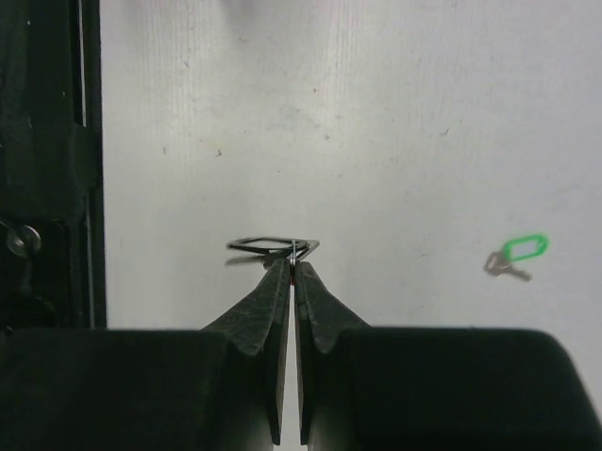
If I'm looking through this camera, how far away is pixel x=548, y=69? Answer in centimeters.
35cm.
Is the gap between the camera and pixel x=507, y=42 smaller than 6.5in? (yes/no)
No.
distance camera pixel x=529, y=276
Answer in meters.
0.39m.
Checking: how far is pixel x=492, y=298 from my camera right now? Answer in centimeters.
39cm.
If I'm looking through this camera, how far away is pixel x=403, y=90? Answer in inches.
14in.
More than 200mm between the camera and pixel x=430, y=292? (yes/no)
Yes.
